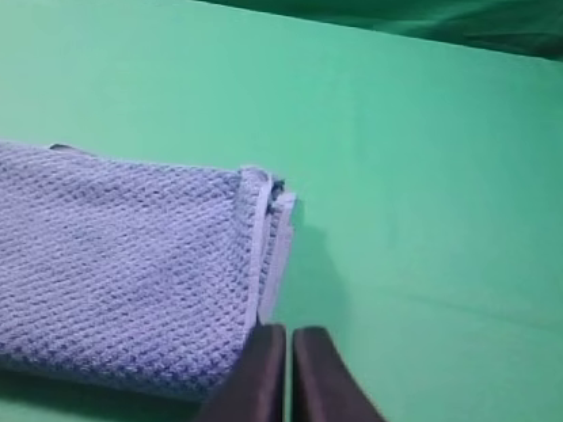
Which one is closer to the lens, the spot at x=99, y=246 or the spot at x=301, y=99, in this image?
spot at x=99, y=246
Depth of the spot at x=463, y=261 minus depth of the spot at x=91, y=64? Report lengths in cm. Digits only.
-16.5
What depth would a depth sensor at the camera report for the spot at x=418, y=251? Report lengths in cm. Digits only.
53.3
